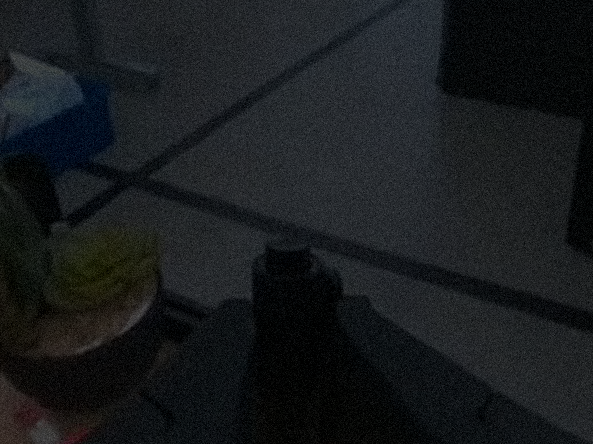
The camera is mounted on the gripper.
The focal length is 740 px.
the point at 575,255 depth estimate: 1.80 m
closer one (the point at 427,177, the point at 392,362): the point at 392,362
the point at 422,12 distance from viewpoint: 3.29 m
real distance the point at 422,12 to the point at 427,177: 1.42 m
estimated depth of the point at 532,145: 2.24 m
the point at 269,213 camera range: 2.01 m
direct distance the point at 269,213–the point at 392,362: 1.93 m
